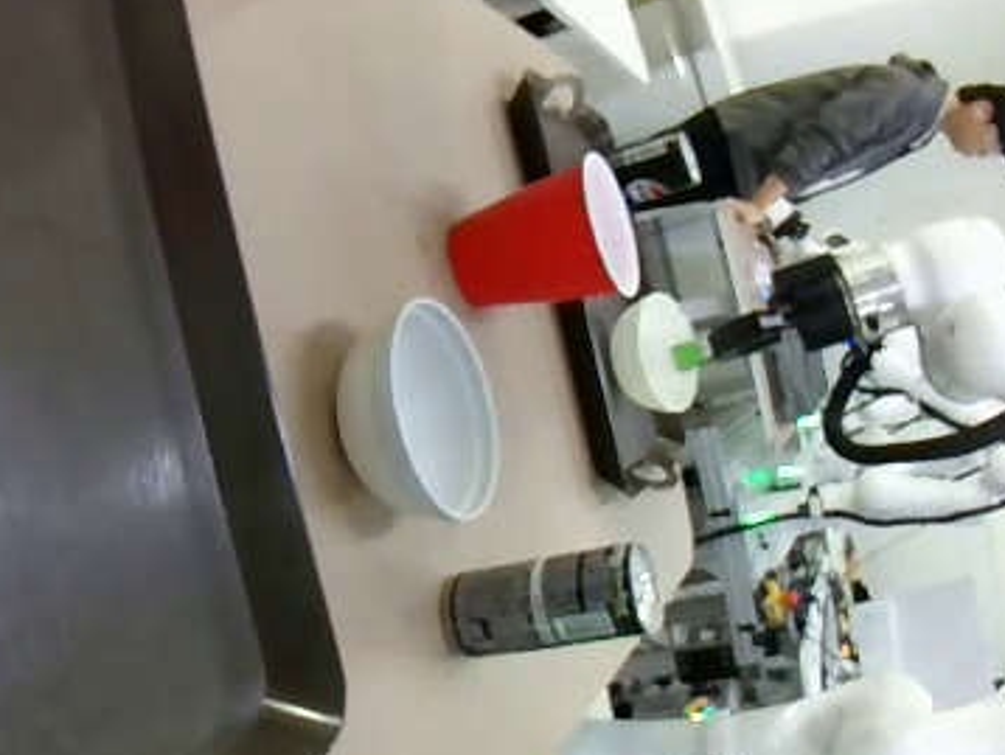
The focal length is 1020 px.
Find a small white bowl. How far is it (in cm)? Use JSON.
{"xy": [397, 444], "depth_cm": 45.9}
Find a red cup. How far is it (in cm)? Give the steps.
Location: (560, 242)
Edges: (517, 192), (571, 300)
Size in pixels = √((571 − 517)² + (300 − 192)²) = 121 px
Actual size ≈ 7.4 cm
Distance from the camera = focal length × actual size / size in pixels = 1020 × 7.4 / 121 = 62.4 cm
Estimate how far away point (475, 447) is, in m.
0.55
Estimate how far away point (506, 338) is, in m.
0.70
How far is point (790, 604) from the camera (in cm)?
251.9
